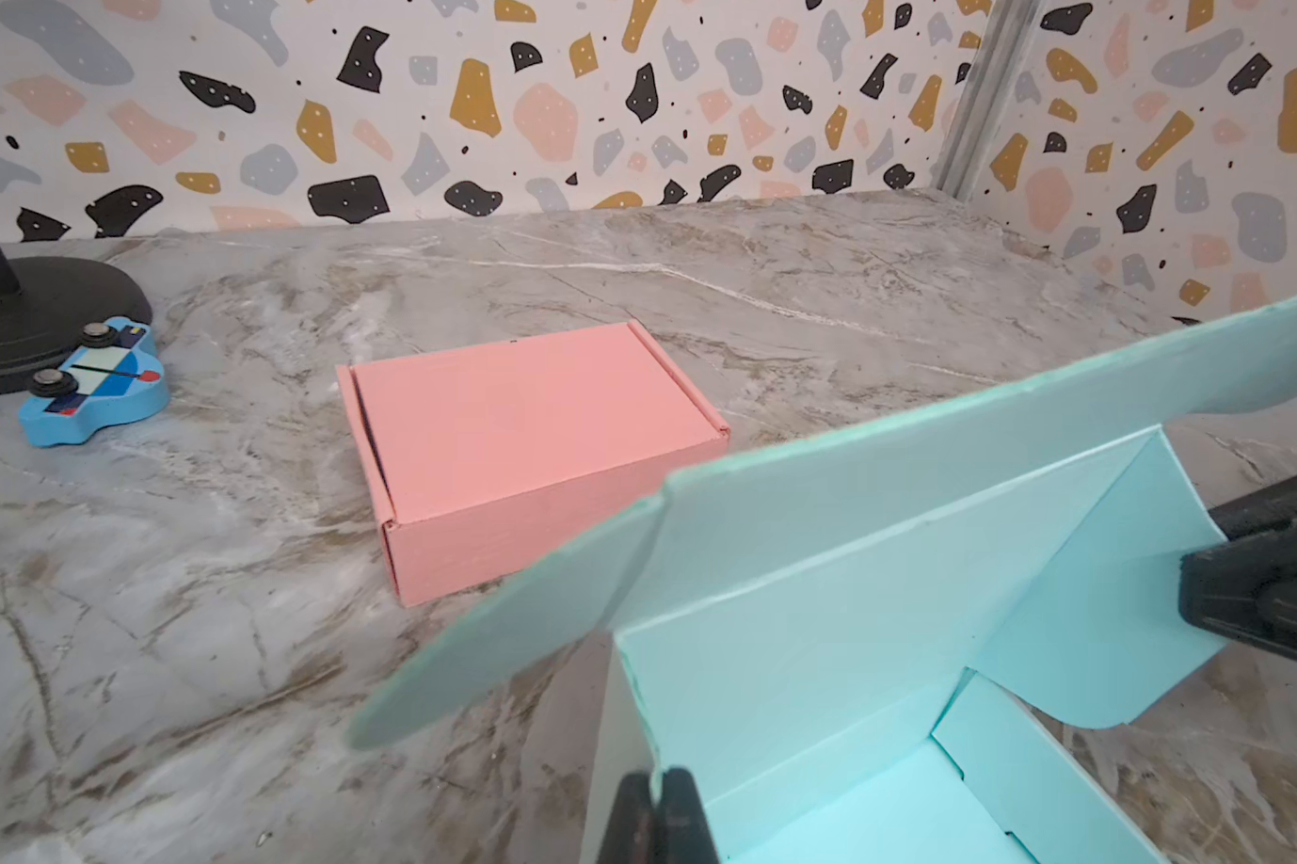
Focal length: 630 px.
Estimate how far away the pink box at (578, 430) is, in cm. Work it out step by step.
Real span ≈ 15.2 cm
Opposite edges: (369, 488), (703, 396)
Span in pixels = √((703 − 369)² + (488 − 396)²) = 346 px
Depth = focal length × real span / span in pixels = 630 × 15.2 / 346 = 27.7 cm
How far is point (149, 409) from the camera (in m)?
0.309
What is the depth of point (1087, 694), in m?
0.176
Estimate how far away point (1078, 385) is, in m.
0.109
